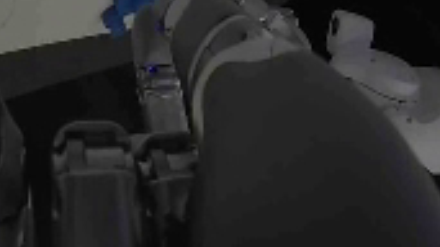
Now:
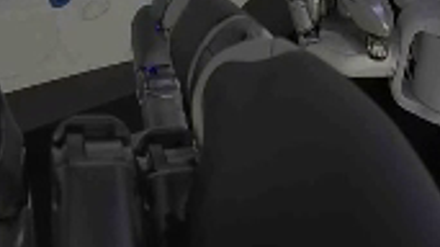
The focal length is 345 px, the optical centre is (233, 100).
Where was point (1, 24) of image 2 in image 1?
out of view
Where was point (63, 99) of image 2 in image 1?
[22, 72]
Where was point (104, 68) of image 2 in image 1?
[65, 42]
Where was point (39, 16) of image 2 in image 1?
out of view
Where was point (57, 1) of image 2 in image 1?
out of view
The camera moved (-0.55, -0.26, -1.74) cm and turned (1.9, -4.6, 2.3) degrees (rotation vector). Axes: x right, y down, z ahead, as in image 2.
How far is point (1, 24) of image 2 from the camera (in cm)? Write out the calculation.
Match in image 1: out of view, so can't triangulate
Depth by eye: about 18.9 cm
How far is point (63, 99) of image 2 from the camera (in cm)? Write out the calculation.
Match in image 1: (22, 72)
Lens distortion: too large to triangulate
Depth by eye: about 34.8 cm
